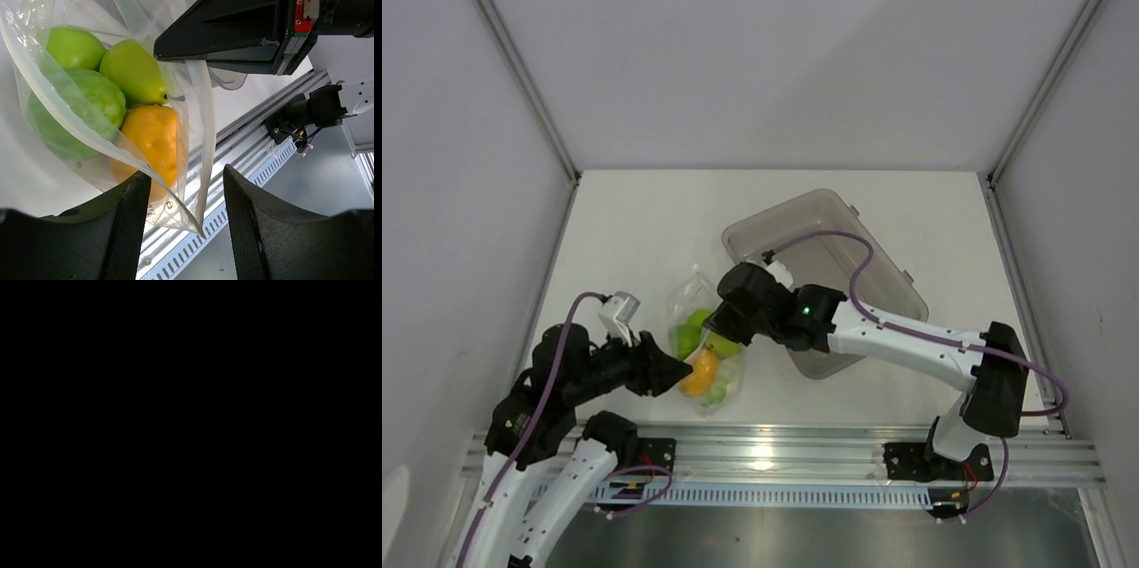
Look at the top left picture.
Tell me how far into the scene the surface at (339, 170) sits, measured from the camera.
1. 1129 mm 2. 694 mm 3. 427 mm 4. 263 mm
2
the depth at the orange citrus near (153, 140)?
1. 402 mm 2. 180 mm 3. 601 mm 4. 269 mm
2
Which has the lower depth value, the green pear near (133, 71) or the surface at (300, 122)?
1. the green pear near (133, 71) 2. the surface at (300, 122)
1
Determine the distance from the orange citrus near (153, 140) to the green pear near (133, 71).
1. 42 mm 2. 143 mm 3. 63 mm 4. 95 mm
3
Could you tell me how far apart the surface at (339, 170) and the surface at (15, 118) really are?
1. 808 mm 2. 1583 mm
1
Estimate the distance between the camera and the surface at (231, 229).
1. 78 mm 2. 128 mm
2
